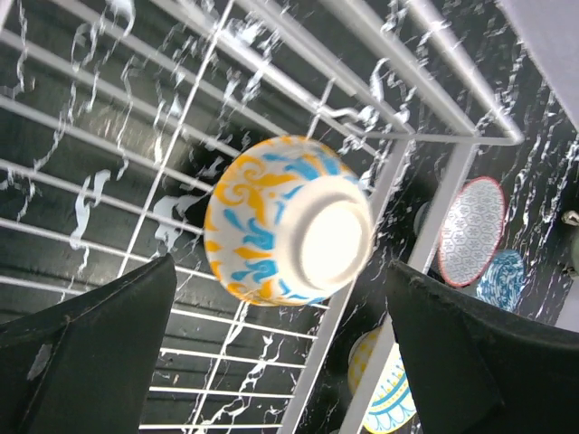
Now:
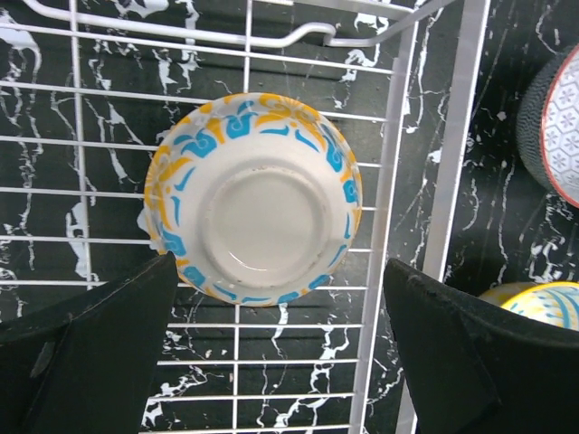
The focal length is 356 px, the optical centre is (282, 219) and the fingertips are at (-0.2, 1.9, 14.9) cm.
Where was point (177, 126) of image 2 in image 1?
[259, 144]
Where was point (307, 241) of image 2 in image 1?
[351, 262]
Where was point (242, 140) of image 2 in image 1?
[334, 178]
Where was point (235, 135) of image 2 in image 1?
[329, 173]
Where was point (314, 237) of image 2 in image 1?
[357, 259]
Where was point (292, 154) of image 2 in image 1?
[359, 199]
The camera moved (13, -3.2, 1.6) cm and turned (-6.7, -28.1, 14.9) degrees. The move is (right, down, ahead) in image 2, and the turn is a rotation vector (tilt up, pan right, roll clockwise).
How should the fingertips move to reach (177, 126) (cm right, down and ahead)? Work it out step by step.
Match in image 1: (259, 144)
Lens distortion: small
With the camera's turn undone = (259, 144) rotated by (6.7, 28.1, -14.9) degrees = (416, 76)
Parallax in x = 416 - 177 = 239 px
Pixels from centre = 416 - 282 = 134 px
Depth = (focal length * move right - pixels from centre * move ahead) / parallax = (356 * 13 - 134 * 1.6) / 239 = (4628 - 214.4) / 239 = 4413.6 / 239 = 18.5 cm
Right of the camera = (x - centre x) * depth / focal length = (177 - 282) * 18.5 / 356 = -5.5 cm
Down from the camera = (y - centre y) * depth / focal length = (126 - 219) * 18.5 / 356 = -4.8 cm
Offset = (right, down, depth) - fingertips = (-5.5, -4.8, 18.5) - (-0.2, 1.9, 14.9) = (-5.3, -6.7, 3.6) cm
Between the fingers? no
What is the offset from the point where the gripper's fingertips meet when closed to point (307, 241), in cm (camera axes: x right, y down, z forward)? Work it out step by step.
Match in image 1: (351, 262)
Lens distortion: small
With the camera's turn undone = (351, 262) rotated by (6.7, 28.1, -14.9) degrees = (574, 174)
Parallax in x = 574 - 307 = 267 px
Pixels from centre = 574 - 282 = 292 px
Depth = (focal length * move right - pixels from centre * move ahead) / parallax = (356 * 13 - 292 * 1.6) / 267 = (4628 - 467.2) / 267 = 4160.8 / 267 = 15.6 cm
Right of the camera = (x - centre x) * depth / focal length = (307 - 282) * 15.6 / 356 = 1.1 cm
Down from the camera = (y - centre y) * depth / focal length = (241 - 219) * 15.6 / 356 = 1.0 cm
Offset = (right, down, depth) - fingertips = (1.1, 1.0, 15.6) - (-0.2, 1.9, 14.9) = (1.3, -0.9, 0.7) cm
Between the fingers? maybe
